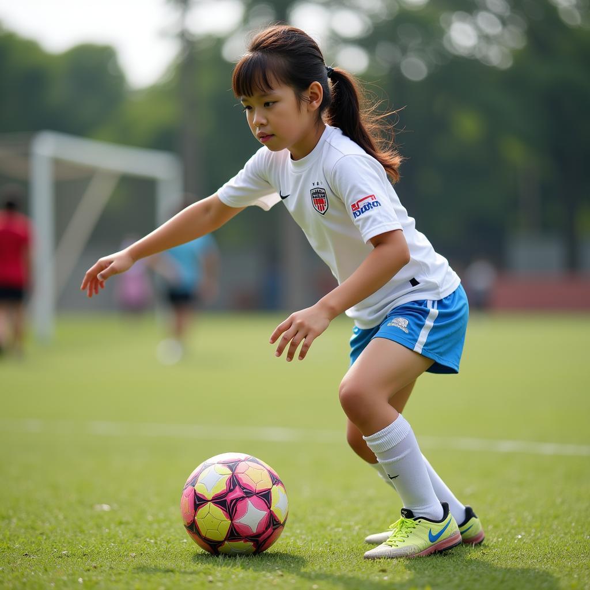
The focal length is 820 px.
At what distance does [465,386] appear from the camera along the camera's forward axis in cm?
962

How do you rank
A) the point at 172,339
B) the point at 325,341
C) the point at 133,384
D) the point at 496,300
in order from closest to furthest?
the point at 133,384
the point at 172,339
the point at 325,341
the point at 496,300

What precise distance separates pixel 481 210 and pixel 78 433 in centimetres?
3735

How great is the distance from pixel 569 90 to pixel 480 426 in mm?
33709

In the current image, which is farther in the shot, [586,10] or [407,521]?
[586,10]

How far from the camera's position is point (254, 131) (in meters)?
3.09

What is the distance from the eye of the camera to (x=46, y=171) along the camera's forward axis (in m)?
15.4

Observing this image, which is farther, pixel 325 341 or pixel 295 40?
pixel 325 341

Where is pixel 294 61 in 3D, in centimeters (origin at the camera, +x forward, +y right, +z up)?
(303, 0, 86)

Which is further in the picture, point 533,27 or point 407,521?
point 533,27

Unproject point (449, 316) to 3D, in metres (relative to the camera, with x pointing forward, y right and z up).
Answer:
(3.18, 0.60, -0.08)

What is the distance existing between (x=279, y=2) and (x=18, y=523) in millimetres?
33800

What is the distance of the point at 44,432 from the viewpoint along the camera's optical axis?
6.64 meters

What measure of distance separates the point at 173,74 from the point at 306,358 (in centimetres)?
3359

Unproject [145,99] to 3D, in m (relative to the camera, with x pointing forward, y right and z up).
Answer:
(45.56, -8.32, 10.85)

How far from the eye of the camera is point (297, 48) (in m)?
3.06

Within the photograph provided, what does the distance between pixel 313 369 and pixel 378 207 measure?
8.94m

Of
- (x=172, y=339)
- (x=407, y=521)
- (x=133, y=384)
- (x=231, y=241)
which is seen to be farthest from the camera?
(x=231, y=241)

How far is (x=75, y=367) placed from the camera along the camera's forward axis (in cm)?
1170

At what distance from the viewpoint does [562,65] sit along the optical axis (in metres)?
37.0

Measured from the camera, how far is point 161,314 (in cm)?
2655

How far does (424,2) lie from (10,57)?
71.8 feet

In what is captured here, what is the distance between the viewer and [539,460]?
17.4ft
